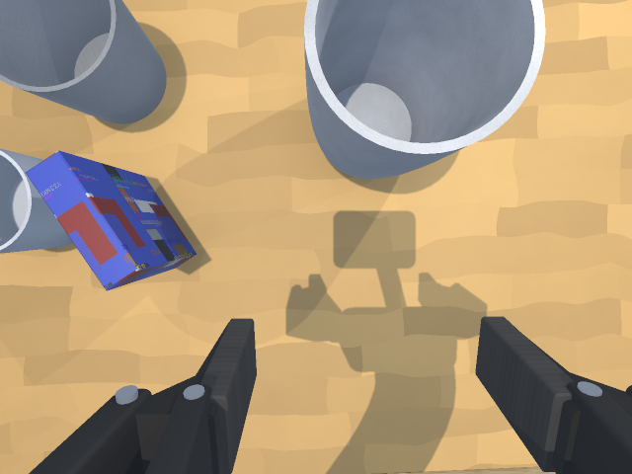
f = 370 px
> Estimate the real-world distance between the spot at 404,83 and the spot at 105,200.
8.6 in
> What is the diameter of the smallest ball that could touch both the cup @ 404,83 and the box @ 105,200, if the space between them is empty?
4.8 in
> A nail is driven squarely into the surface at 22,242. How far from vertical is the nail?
90 deg
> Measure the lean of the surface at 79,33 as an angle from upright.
4 deg
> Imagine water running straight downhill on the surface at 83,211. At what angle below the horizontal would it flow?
0 deg
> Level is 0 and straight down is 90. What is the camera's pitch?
88 deg
